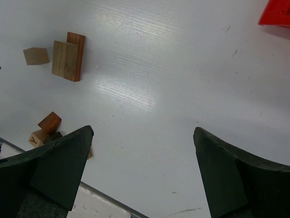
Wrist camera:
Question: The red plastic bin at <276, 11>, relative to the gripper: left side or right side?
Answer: Right.

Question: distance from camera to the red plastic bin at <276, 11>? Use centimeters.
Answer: 20.7 cm.

